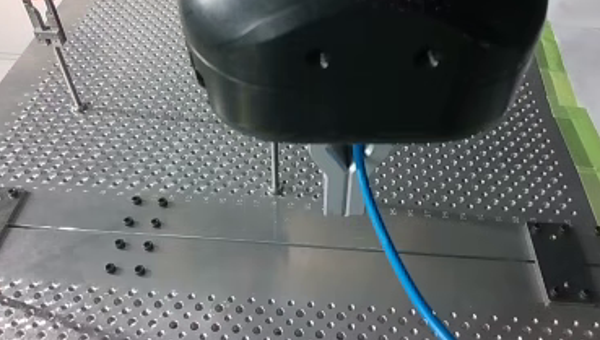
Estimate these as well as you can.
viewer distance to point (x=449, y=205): 58.0 cm
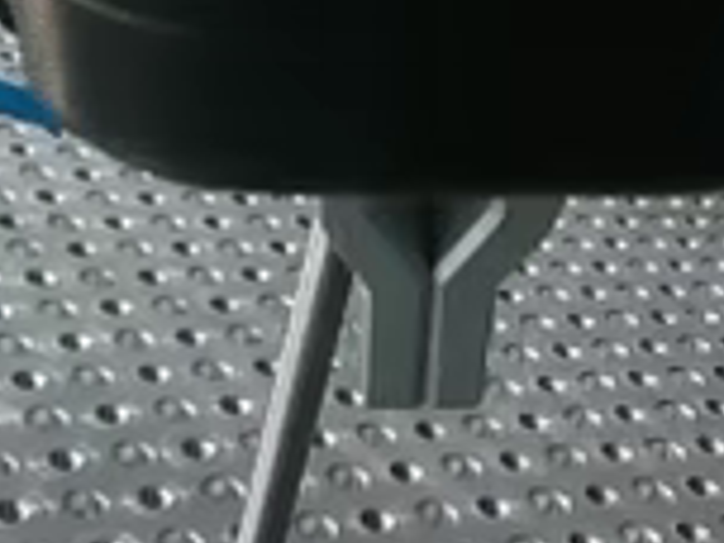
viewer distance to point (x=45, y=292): 33.6 cm
